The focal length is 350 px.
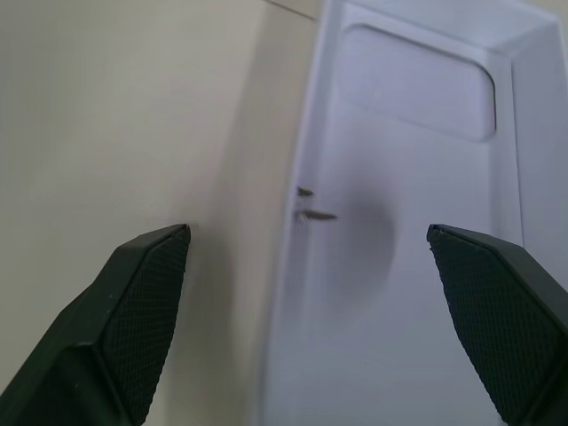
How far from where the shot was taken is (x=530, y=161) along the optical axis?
128 millimetres

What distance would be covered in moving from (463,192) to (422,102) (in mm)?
39

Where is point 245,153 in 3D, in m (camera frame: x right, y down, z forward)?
(-0.011, -0.019, 0.113)

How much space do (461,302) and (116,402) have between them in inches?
2.97

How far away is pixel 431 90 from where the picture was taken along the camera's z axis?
142 millimetres

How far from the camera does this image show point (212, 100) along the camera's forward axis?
118 mm

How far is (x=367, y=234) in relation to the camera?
111mm

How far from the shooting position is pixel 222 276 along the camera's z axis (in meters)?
0.099

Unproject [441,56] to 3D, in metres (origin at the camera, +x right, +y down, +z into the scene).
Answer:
(0.069, -0.067, 0.148)

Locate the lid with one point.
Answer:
[417,223]

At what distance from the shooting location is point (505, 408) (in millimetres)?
66

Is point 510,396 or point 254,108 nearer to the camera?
point 510,396

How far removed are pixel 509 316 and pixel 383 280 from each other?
4.2cm

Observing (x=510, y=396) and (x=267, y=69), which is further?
(x=267, y=69)

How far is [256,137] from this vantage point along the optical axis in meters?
0.116

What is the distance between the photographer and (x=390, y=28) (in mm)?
144

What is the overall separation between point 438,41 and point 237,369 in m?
0.150

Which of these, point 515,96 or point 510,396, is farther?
point 515,96
